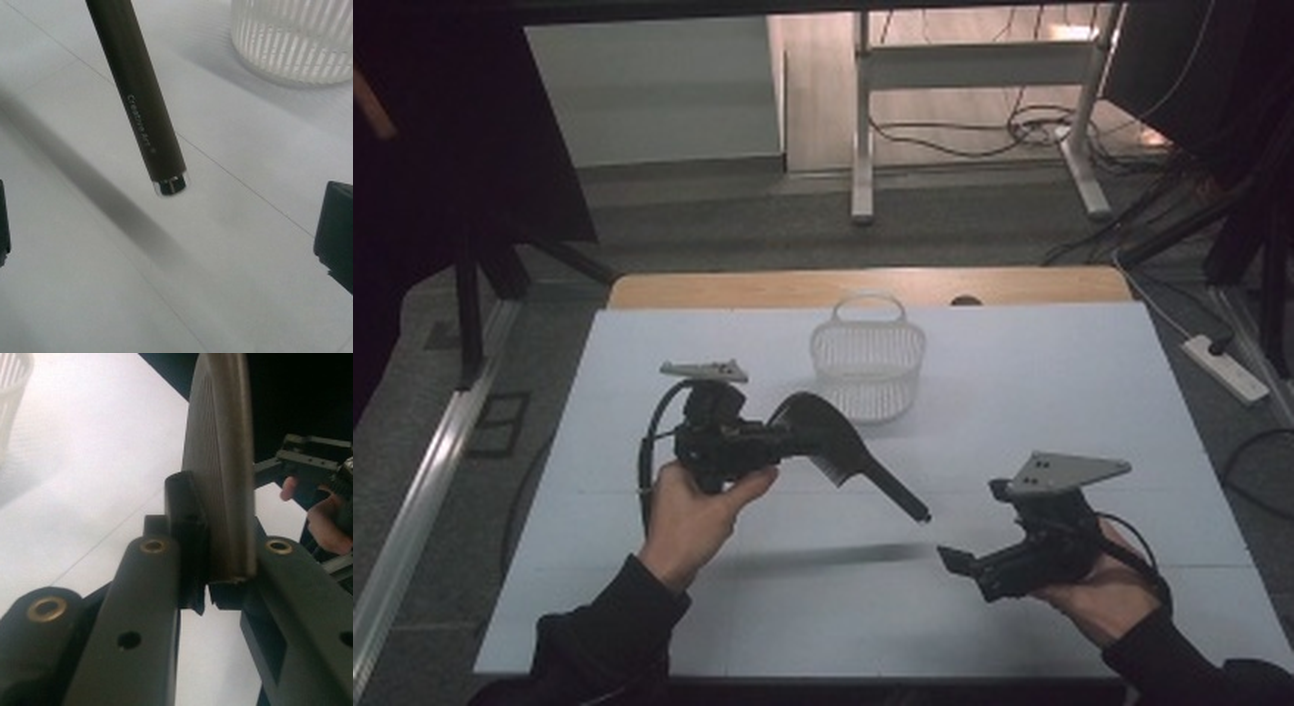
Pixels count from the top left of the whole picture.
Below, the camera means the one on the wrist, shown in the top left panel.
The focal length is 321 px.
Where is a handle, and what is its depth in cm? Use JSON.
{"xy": [144, 119], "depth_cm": 14.4}
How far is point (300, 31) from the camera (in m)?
0.224
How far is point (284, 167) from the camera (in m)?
0.222
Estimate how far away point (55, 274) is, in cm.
20.1
